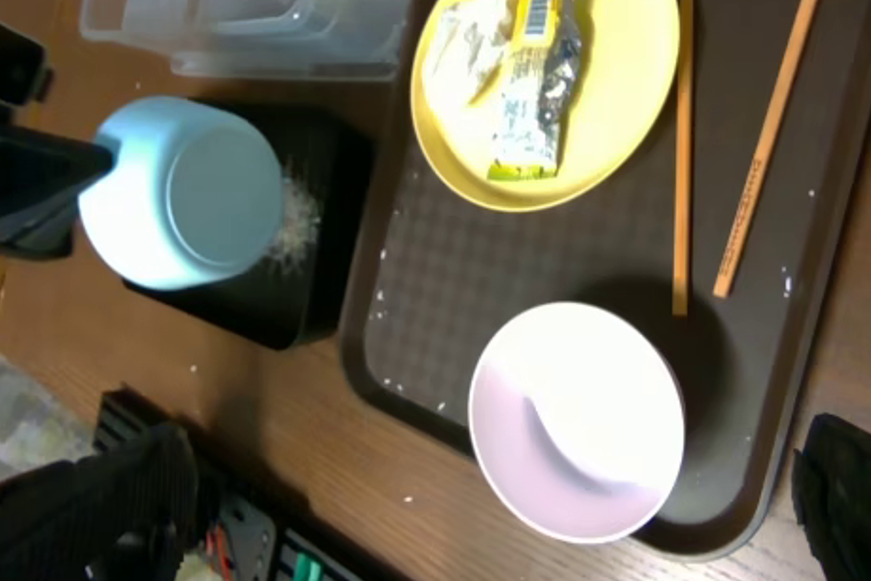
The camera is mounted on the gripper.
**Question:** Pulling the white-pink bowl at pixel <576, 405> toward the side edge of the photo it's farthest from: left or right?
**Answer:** Left

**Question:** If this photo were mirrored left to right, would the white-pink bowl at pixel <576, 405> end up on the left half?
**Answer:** Yes

